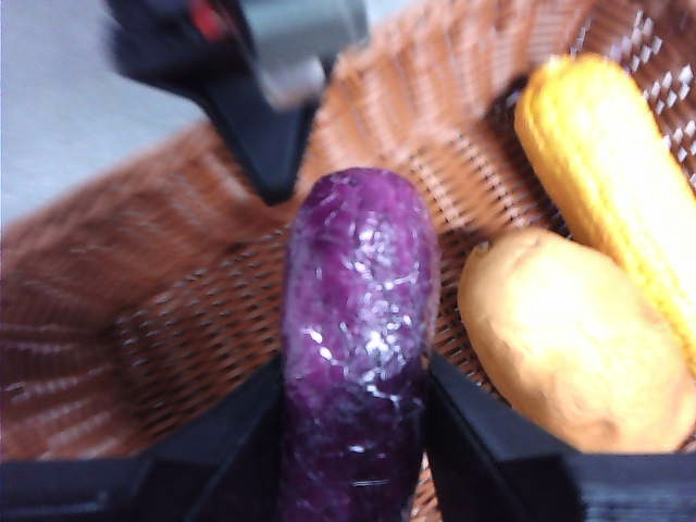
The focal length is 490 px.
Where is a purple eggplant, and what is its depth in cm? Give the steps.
Pixel: (363, 252)
Edge pixels: (284, 344), (429, 347)
Size in the image = √((429 − 284)² + (347 − 344)²) = 145 px
True size ≈ 3.2 cm
Depth = focal length × true size / size in the image = 490 × 3.2 / 145 = 10.8 cm
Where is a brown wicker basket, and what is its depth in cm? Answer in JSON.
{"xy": [144, 282], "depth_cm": 22.3}
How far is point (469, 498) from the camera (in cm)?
9.5
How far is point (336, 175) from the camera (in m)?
0.111
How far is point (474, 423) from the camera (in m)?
0.096
